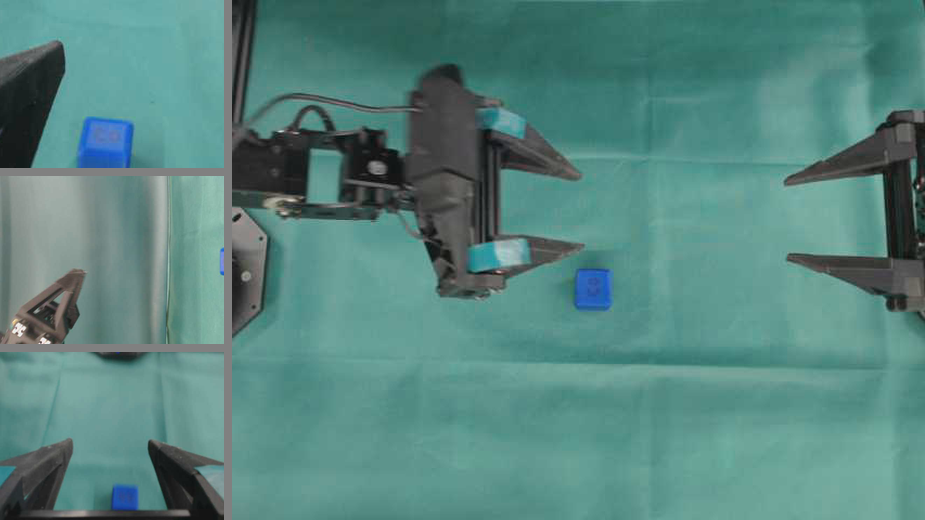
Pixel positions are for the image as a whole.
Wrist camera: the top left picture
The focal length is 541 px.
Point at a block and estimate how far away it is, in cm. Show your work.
Pixel: (106, 152)
Edge pixels: (77, 150), (130, 155)
Span in pixels = √((130 - 77)² + (155 - 150)²) = 53 px
Real span ≈ 4.0 cm
Depth = focal length · real span / span in pixels = 541 · 4.0 / 53 = 40.8 cm
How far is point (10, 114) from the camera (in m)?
0.12
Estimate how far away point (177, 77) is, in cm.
53.7
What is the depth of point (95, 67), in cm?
53.0
